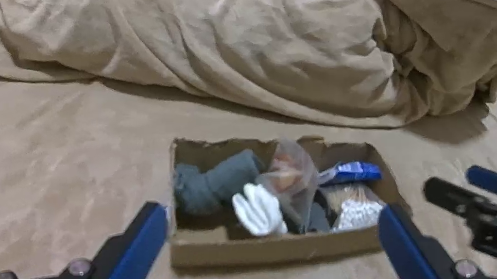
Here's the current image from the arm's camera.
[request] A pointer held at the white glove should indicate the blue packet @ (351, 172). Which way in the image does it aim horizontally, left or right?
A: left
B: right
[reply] B
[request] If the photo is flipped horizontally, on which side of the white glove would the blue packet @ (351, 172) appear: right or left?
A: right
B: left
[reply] B
